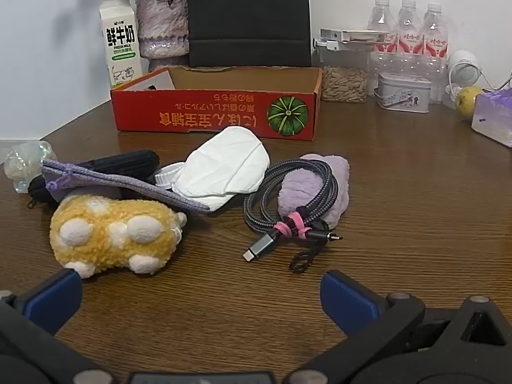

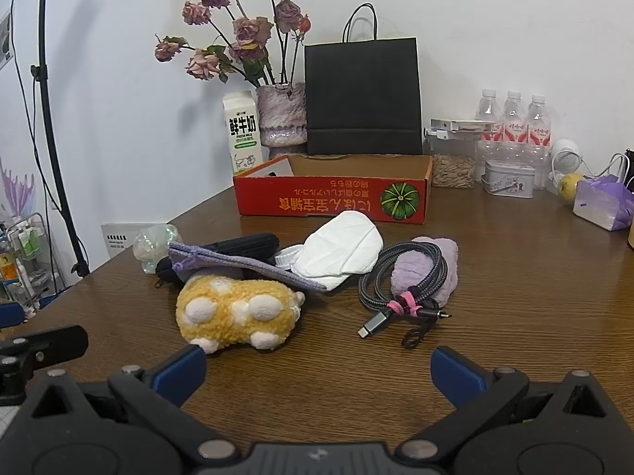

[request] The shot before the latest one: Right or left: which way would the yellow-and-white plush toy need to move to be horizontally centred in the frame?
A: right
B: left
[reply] A: right
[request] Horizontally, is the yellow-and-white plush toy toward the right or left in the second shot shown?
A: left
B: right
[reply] A: left
